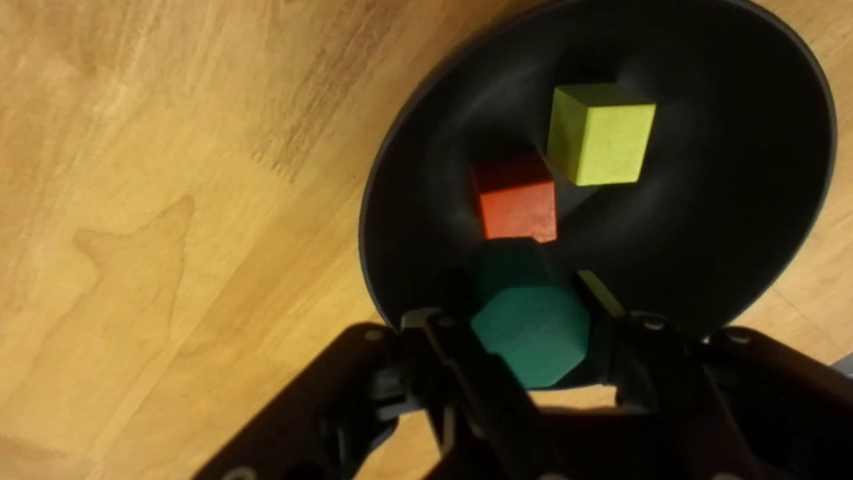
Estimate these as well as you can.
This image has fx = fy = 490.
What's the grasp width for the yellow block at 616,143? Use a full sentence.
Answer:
The yellow block at 616,143 has a width of 4.1 centimeters.
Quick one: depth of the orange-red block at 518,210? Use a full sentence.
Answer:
Measured from the camera, the orange-red block at 518,210 is 21.1 centimeters away.
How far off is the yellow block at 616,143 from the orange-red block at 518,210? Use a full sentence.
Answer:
The Euclidean distance from the orange-red block at 518,210 to the yellow block at 616,143 measures 4.8 centimeters.
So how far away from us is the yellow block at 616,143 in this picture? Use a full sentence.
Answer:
In this image, the depth of the yellow block at 616,143 is roughly 19.8 centimeters.
